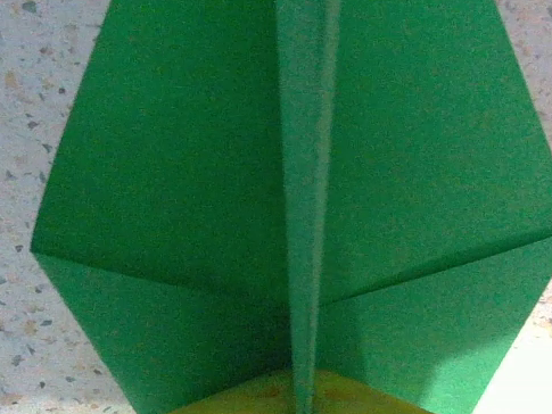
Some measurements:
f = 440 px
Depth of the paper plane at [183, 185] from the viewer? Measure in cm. It's roughly 8.5 cm from the lens.
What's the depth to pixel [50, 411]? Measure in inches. I'd say 4.2 in.
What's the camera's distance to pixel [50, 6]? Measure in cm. 9.4 cm from the camera.
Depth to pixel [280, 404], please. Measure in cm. Somewhere near 7.2 cm.
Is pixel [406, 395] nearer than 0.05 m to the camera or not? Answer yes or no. no
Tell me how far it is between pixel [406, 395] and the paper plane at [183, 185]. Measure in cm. About 6.3 cm, straight-line.
